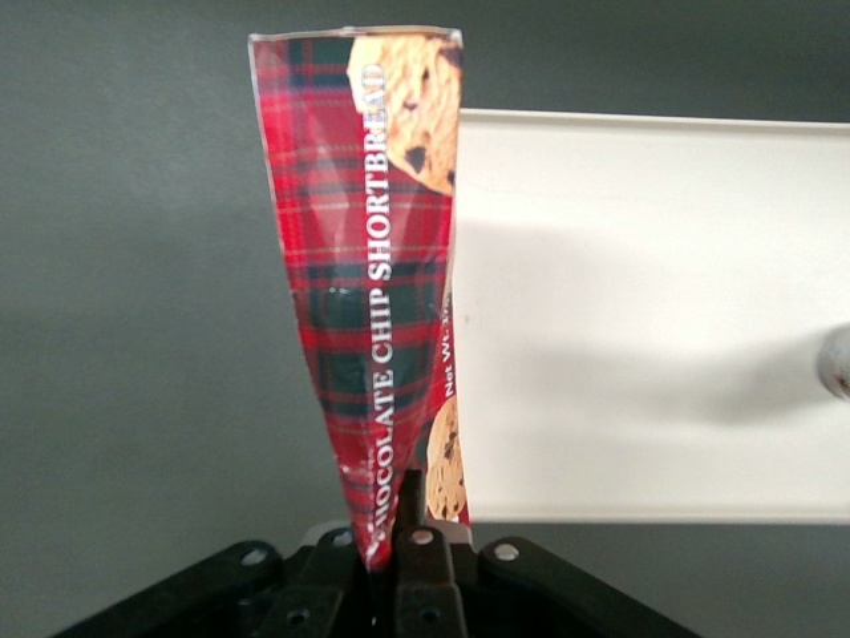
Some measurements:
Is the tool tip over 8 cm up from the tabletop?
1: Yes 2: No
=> 1
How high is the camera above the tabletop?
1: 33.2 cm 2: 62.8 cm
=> 1
